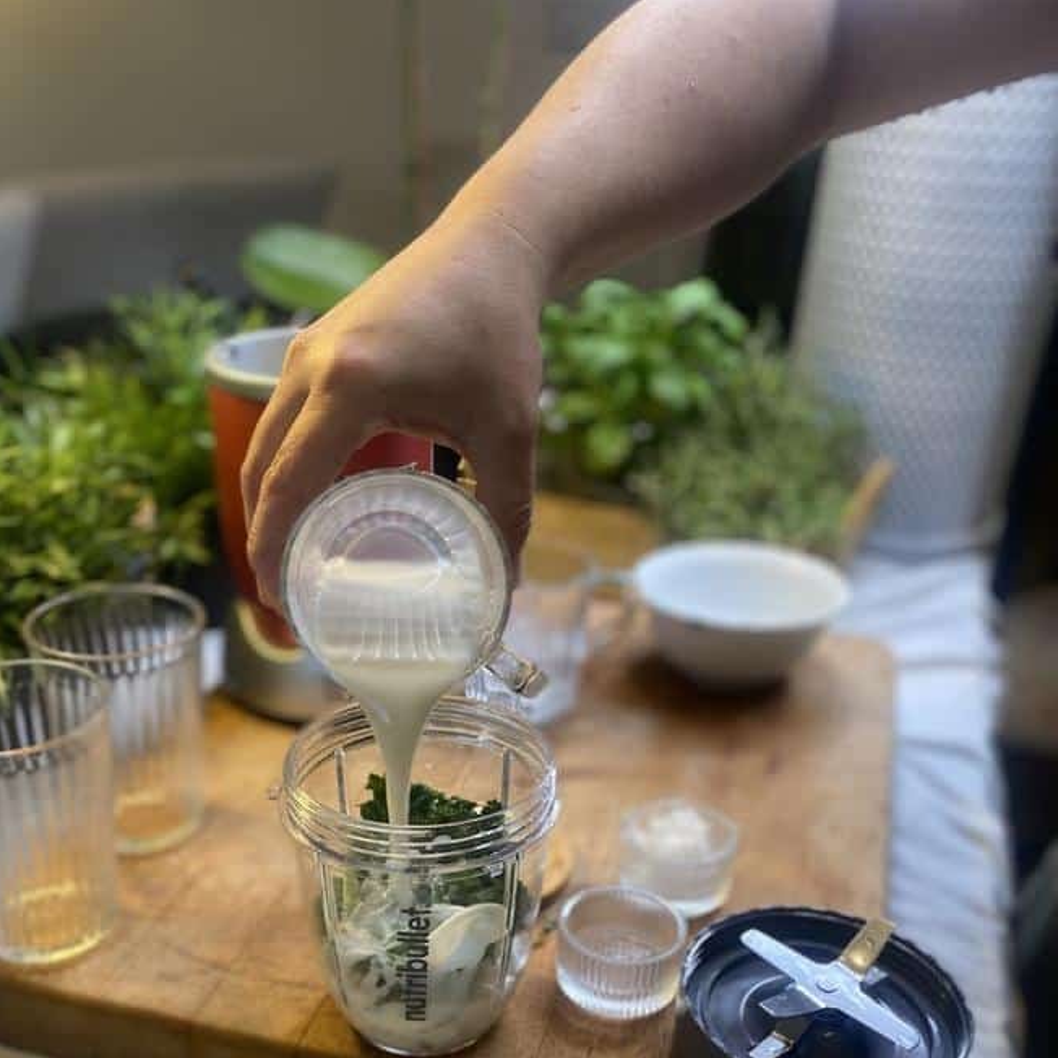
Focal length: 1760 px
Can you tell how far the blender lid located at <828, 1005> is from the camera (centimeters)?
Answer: 59.3
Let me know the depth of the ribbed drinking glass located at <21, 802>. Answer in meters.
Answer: 0.660
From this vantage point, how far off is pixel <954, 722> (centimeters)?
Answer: 88.5
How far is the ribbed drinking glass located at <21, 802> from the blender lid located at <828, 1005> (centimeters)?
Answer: 30.2
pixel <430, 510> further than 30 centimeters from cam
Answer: yes
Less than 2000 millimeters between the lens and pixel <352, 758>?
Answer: yes
